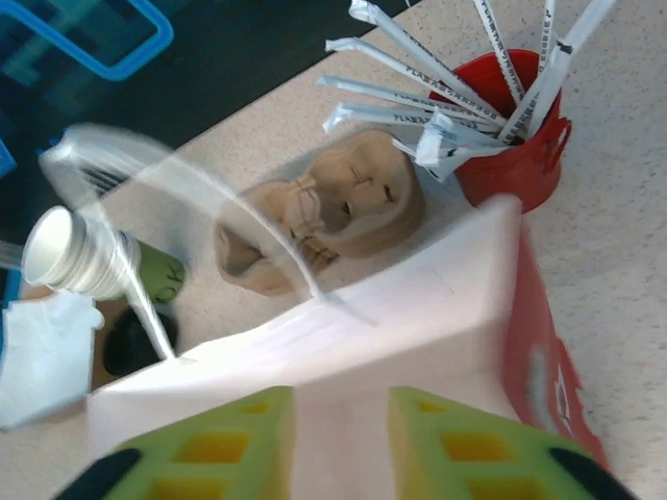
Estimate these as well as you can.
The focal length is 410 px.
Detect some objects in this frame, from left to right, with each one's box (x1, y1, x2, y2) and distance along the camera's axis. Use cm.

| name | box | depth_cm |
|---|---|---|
| white napkin | [0, 292, 103, 429] | 64.2 |
| blue plastic frame | [0, 0, 174, 81] | 51.2 |
| blue plastic frame | [0, 270, 22, 369] | 88.2 |
| blue plastic frame | [0, 140, 16, 178] | 65.9 |
| white paper cup | [22, 206, 83, 285] | 46.3 |
| black round object | [102, 307, 178, 377] | 54.0 |
| green cup | [137, 241, 186, 304] | 52.6 |
| brown cardboard cup carrier | [215, 130, 425, 295] | 41.2 |
| paper-wrapped straw | [317, 75, 492, 123] | 30.9 |
| paper-wrapped straw | [322, 102, 433, 133] | 27.7 |
| paper-wrapped straw | [474, 0, 525, 105] | 30.8 |
| paper-wrapped straw | [538, 0, 557, 73] | 26.5 |

